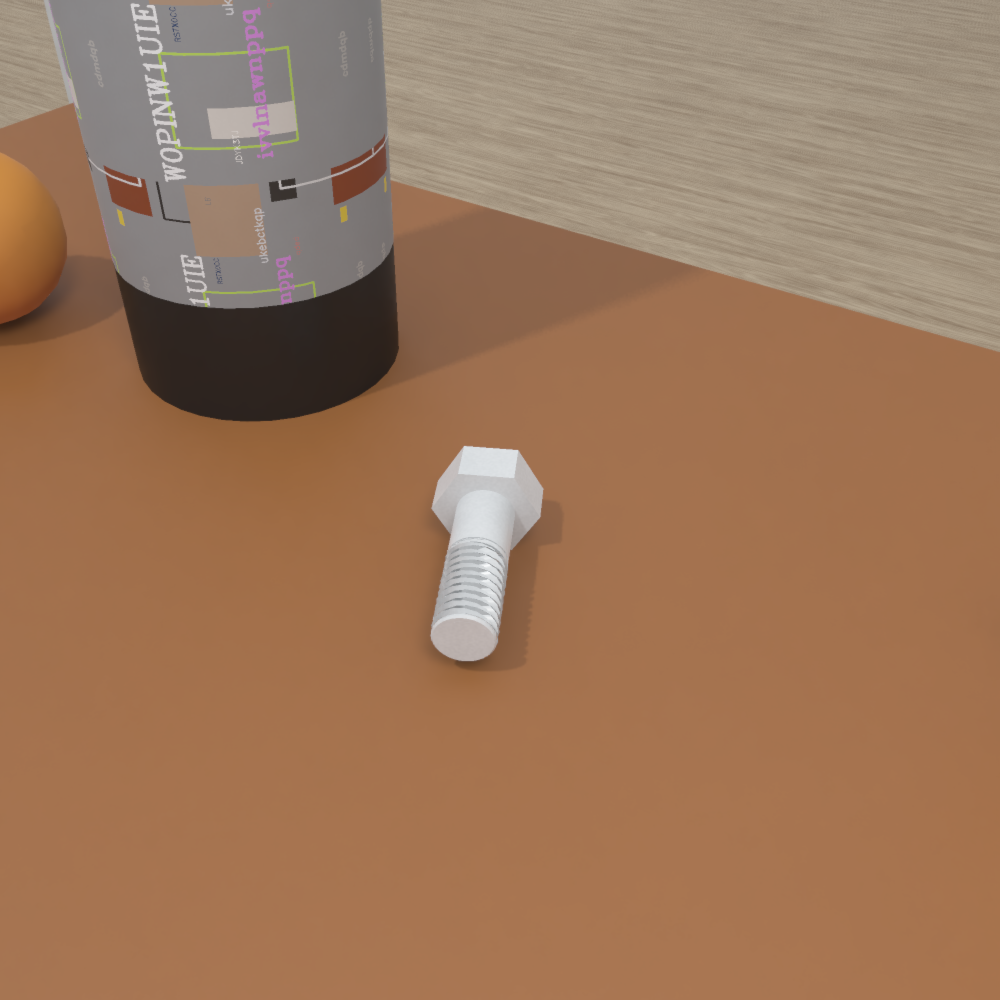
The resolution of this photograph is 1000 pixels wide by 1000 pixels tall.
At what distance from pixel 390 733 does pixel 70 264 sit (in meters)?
0.263

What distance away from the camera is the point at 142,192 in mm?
277

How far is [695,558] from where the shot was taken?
27.6 cm

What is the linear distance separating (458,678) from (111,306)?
217 mm

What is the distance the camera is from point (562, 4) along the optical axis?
3.415 metres

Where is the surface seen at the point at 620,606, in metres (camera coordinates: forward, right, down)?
(0.262, 0.031, 0.027)

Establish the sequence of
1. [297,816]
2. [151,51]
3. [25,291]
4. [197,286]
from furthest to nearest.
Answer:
[25,291] > [197,286] > [151,51] > [297,816]

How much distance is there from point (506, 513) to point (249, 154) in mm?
115

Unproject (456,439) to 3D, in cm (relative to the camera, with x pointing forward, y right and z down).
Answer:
(31.5, -1.3, -1.9)

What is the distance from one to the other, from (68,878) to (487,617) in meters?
0.100

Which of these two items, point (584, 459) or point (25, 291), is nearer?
point (584, 459)

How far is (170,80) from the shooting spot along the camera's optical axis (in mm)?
254

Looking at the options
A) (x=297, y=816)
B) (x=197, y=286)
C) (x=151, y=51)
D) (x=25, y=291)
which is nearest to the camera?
(x=297, y=816)

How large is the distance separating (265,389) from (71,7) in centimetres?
11.2

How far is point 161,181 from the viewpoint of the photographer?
27.2 centimetres

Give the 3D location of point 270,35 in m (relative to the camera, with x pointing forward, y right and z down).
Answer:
(0.252, -0.056, -0.114)

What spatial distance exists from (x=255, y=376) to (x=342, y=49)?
97 mm

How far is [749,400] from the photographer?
0.334m

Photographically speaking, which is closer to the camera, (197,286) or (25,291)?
(197,286)

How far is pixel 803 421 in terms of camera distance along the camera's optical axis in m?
0.326

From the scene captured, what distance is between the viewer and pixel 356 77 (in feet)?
0.903

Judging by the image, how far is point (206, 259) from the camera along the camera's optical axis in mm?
285
